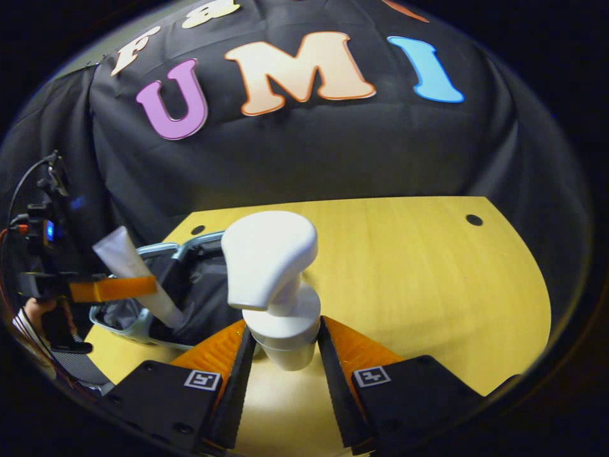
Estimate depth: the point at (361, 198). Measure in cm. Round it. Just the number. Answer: 65
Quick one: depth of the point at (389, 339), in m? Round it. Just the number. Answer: 0.27
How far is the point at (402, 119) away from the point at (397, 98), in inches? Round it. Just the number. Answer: 3
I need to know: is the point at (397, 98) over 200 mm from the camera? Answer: yep
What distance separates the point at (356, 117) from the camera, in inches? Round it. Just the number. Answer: 19
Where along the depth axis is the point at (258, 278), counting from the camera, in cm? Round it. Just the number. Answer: 6
